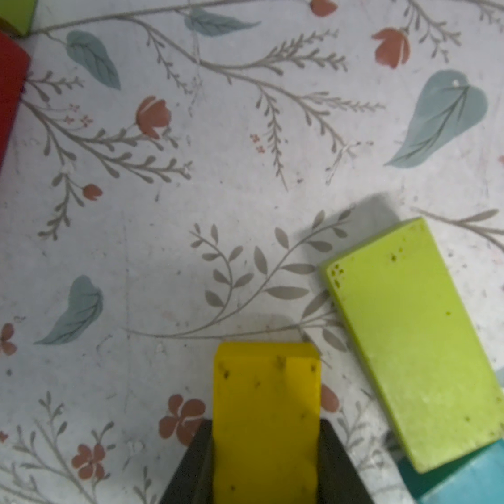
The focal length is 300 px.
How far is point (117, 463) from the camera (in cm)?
10.2
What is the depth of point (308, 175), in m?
0.10
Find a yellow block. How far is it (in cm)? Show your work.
Location: (266, 374)
Endpoints: (213, 437), (317, 439)
Span in the image = √((317 − 213)² + (439 − 437)²) = 104 px
Actual span ≈ 2.8 cm
Depth = focal length × actual span ÷ span in the image = 300 × 2.8 ÷ 104 = 8.1 cm
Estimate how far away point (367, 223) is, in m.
0.10
